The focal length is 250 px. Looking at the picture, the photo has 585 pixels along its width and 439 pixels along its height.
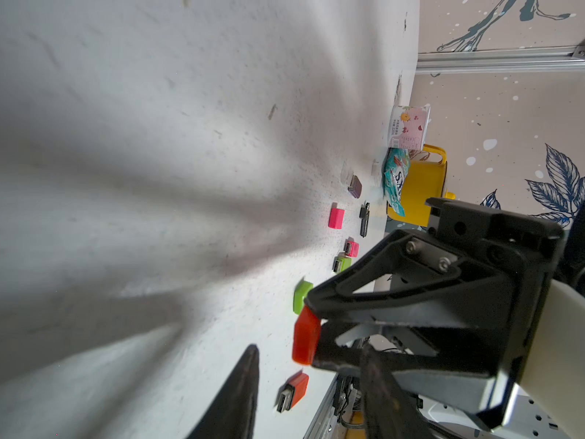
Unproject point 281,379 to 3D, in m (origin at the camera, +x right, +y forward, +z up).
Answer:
(-0.008, 0.194, -0.116)

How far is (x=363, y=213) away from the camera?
1.145ft

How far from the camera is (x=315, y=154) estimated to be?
170 mm

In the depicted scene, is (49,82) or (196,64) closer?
(49,82)

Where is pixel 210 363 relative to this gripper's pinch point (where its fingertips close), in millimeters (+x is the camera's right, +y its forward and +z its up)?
(-42, 17, -11)

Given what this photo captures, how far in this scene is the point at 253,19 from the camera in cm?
9.2

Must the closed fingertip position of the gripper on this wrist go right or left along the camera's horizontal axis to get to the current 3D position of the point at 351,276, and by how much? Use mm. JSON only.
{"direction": "right", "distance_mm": 21}

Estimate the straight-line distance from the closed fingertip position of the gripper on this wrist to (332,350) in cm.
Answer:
1.5

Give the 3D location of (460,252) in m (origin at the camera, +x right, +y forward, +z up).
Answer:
(0.083, 0.116, -0.015)

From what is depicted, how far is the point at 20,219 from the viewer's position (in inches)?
2.02

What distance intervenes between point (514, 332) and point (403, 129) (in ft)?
1.329

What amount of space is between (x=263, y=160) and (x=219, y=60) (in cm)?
4.3

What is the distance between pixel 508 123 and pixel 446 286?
2.641ft

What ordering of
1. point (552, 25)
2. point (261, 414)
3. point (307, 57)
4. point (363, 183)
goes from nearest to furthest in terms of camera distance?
point (307, 57) → point (261, 414) → point (363, 183) → point (552, 25)

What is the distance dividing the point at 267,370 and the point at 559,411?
0.480 ft

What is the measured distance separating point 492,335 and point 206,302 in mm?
123

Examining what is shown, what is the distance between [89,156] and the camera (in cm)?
5.8

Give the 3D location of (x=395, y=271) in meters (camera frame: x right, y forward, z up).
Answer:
(0.060, 0.138, -0.028)

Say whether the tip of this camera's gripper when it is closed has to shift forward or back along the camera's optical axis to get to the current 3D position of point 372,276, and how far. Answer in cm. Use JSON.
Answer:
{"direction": "forward", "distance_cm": 3.1}

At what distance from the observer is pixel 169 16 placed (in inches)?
2.61

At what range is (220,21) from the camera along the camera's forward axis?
0.080m

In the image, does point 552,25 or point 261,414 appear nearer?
point 261,414

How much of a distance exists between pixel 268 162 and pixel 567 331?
0.143 meters

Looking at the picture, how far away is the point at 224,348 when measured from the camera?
4.70 inches

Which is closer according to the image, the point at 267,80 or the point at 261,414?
the point at 267,80

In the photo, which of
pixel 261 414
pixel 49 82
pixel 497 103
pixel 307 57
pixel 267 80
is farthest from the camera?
pixel 497 103

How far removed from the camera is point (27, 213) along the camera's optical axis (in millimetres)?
52
